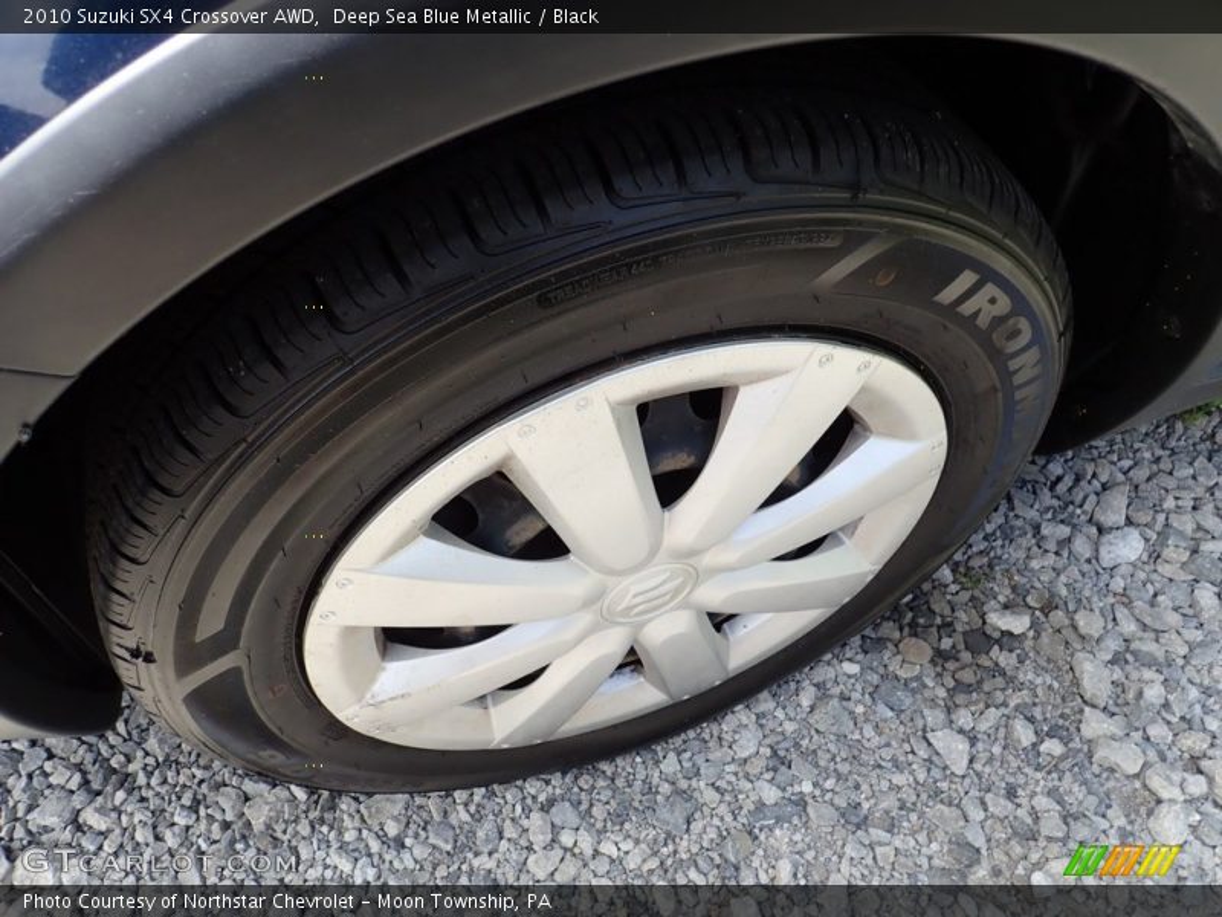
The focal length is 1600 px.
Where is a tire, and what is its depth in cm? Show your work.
Location: (523, 333)
Edge pixels: (95, 563), (1011, 181)
Size in pixels = √((1011 − 95)² + (563 − 181)²) = 992 px
Real size ≈ 55.3 cm
Depth = focal length × real size / size in pixels = 1600 × 55.3 / 992 = 89.2 cm
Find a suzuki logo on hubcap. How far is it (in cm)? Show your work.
Location: (649, 593)
Edge pixels: (602, 615), (695, 572)
Size in pixels = √((695 − 602)² + (615 − 572)²) = 102 px
Real size ≈ 6.8 cm
Depth = focal length × real size / size in pixels = 1600 × 6.8 / 102 = 106.7 cm
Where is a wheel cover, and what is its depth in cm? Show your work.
Location: (628, 549)
Edge pixels: (312, 686), (940, 411)
Size in pixels = √((940 − 312)² + (686 − 411)²) = 686 px
Real size ≈ 44.1 cm
Depth = focal length × real size / size in pixels = 1600 × 44.1 / 686 = 102.9 cm
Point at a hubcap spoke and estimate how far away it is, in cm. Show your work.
Location: (455, 587)
Edge pixels: (327, 593), (596, 584)
Size in pixels = √((596 − 327)² + (593 − 584)²) = 269 px
Real size ≈ 16.4 cm
Depth = focal length × real size / size in pixels = 1600 × 16.4 / 269 = 97.5 cm
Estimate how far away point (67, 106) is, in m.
0.748
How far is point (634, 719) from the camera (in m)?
1.197
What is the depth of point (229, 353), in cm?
86.3
